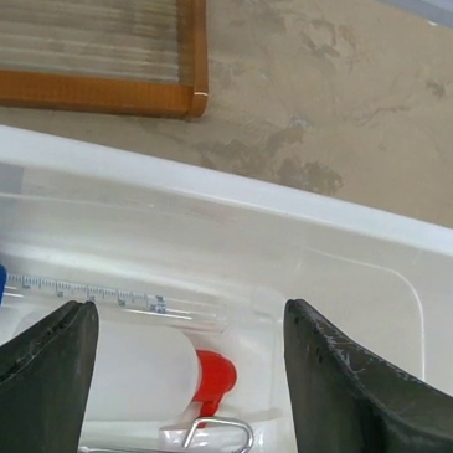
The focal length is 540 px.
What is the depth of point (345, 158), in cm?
45.9
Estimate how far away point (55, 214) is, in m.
0.262
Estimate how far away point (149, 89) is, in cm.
38.2
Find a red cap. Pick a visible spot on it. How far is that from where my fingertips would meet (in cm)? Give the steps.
Where the fingertips would meet: at (189, 308), depth: about 14.8 cm
Red cap: at (217, 367), depth: about 36.1 cm
Ahead = object depth - fingertip depth = 36.1 - 14.8 = 21.3 cm
Right of the fingertips: about 0.9 cm
Down from the fingertips: about 7.5 cm
Distance = sqrt(ahead^2 + right^2 + down^2) = sqrt(21.3^2 + 0.9^2 + 7.5^2) = 22.6 cm
